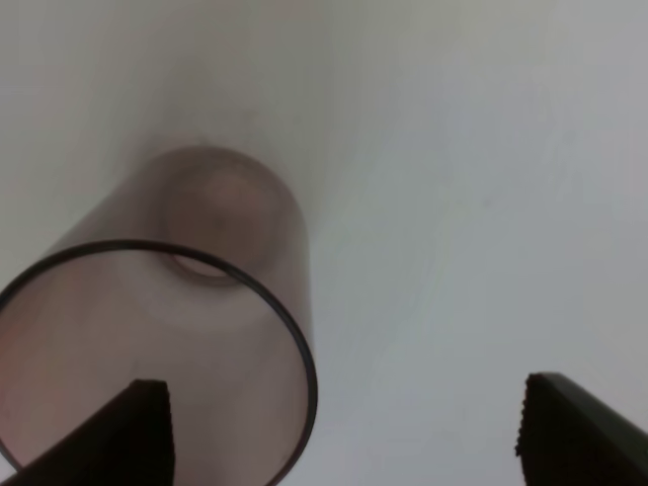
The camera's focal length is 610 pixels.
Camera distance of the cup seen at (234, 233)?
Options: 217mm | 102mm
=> 217mm
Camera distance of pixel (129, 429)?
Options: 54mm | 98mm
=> 98mm
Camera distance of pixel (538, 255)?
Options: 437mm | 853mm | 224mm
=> 224mm
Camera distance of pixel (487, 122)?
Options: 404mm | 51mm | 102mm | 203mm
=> 203mm
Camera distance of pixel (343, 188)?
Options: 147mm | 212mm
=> 212mm
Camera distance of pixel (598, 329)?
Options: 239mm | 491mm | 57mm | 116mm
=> 239mm
